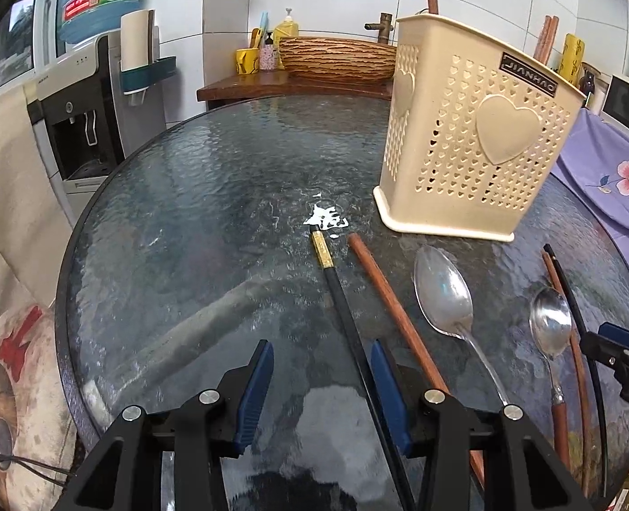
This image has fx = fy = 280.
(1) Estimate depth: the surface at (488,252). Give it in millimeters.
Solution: 196
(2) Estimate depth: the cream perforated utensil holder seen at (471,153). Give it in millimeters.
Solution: 151
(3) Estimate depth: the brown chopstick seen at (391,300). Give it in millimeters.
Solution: 149
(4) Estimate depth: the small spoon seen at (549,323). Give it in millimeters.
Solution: 123
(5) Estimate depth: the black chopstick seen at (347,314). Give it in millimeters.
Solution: 150
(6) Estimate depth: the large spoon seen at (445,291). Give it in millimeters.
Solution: 139
